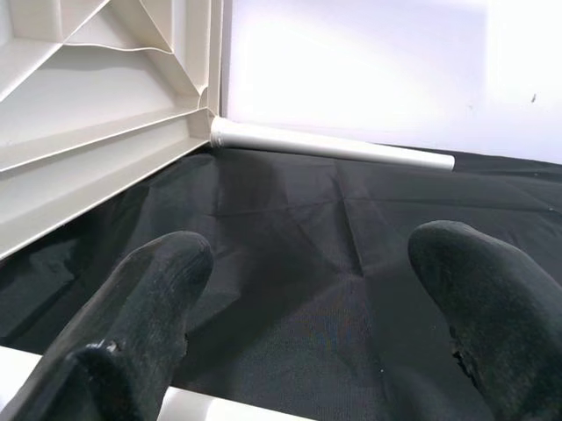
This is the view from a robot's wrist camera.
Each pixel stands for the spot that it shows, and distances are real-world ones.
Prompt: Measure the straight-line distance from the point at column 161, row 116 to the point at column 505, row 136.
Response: about 54.3 cm

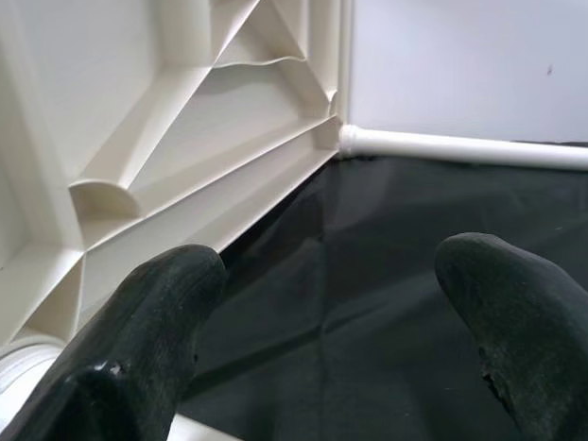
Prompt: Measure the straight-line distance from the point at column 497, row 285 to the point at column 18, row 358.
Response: about 16.4 cm

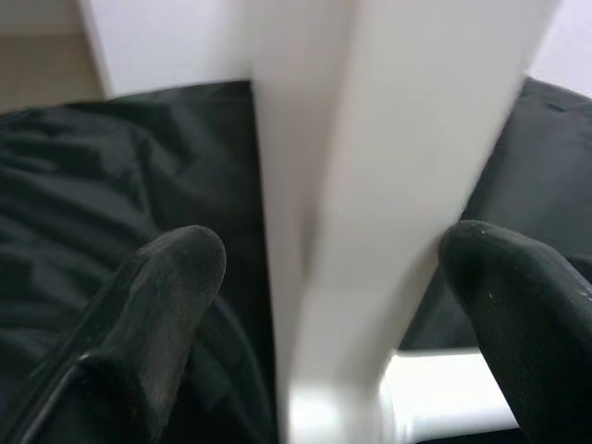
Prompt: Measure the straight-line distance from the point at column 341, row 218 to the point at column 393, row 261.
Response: about 2.0 cm

